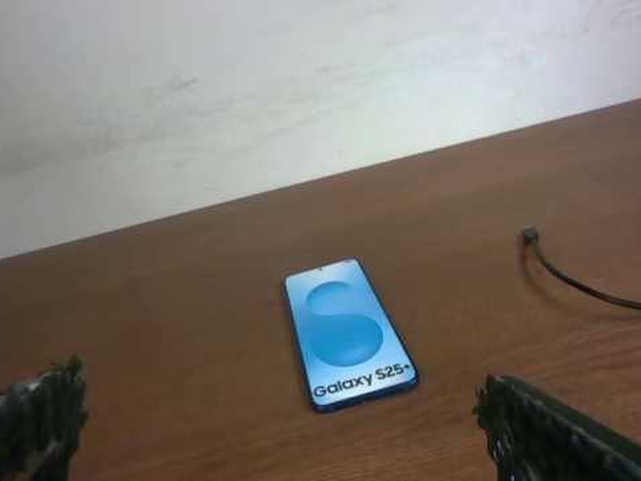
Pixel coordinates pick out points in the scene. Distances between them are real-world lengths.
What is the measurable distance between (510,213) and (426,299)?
162mm

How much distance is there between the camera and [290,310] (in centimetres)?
39.3

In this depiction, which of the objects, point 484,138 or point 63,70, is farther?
point 484,138

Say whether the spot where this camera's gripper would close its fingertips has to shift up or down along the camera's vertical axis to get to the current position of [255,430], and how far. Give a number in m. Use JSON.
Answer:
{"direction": "down", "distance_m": 0.095}

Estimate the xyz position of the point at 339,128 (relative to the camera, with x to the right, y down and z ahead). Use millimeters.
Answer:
(26, -156, 611)

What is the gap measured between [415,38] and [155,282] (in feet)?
1.474

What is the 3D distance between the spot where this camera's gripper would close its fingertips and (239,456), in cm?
21.4

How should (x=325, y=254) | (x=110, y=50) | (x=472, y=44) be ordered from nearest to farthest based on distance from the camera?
1. (x=325, y=254)
2. (x=110, y=50)
3. (x=472, y=44)

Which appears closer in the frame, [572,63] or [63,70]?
[63,70]

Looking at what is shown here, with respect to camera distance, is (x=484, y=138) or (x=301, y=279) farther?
(x=484, y=138)

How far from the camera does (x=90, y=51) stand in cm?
51.0

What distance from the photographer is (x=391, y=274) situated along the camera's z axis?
1.351 ft

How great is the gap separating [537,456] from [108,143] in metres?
0.605

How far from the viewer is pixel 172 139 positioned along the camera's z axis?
22.70 inches

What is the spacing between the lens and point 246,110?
22.70 inches

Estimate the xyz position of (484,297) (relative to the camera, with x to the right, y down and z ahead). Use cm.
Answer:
(13.3, 4.6, 36.3)

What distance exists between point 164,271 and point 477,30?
0.506 m

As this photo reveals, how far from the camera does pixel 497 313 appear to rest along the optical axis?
1.134 ft

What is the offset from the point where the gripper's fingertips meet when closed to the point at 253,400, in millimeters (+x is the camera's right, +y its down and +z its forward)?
(-42, 83, 218)

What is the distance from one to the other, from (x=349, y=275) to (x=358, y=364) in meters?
0.106

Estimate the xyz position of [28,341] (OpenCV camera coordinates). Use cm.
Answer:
(-30.0, 10.4, 42.3)

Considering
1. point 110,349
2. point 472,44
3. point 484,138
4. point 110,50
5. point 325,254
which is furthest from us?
point 484,138

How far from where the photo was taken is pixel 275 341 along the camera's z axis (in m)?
0.362

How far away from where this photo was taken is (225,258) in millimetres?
495

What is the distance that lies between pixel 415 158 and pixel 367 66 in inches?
5.74

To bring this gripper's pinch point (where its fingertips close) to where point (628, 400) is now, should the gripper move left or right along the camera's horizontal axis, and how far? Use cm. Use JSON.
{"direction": "right", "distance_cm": 18.9}

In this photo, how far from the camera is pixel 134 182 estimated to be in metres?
0.593
